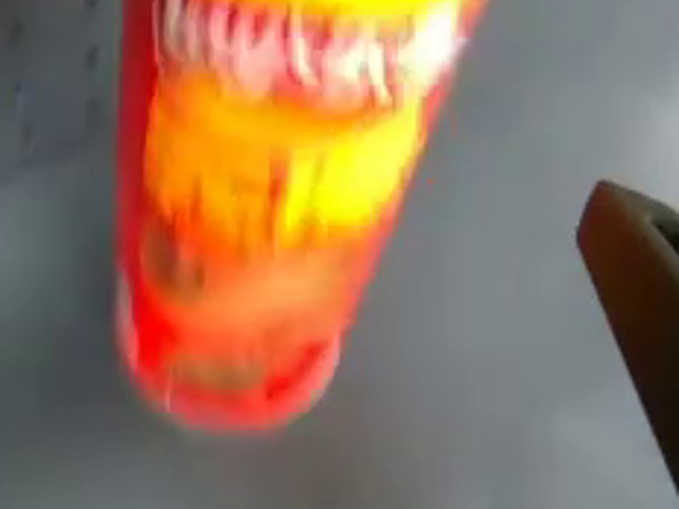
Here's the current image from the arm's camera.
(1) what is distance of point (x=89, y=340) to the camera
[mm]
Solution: about 290 millimeters
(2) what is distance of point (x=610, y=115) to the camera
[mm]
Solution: about 354 millimeters
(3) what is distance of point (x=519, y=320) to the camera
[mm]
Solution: about 305 millimeters
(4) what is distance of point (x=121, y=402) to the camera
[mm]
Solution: about 283 millimeters
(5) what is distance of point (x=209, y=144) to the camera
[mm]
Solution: about 166 millimeters
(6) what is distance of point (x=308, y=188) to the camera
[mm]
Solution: about 171 millimeters
